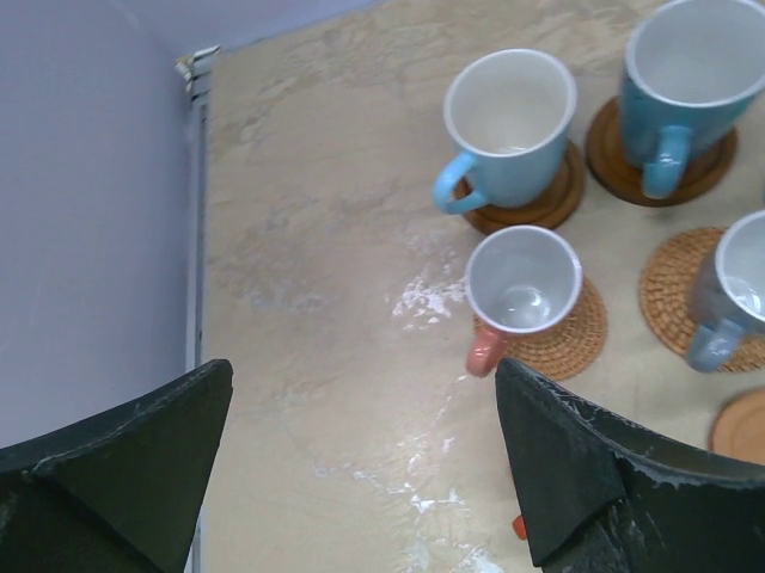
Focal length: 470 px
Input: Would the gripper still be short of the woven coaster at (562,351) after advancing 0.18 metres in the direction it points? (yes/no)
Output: No.
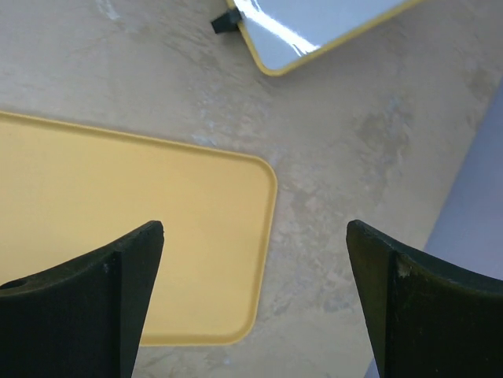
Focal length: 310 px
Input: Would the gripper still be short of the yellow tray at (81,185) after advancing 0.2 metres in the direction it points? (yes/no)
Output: No.
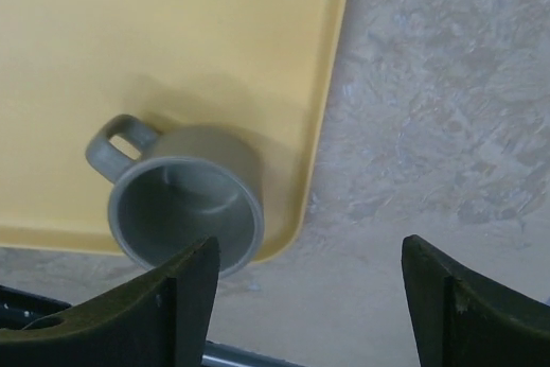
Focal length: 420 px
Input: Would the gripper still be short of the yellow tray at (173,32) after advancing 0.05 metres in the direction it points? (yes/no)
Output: Yes.
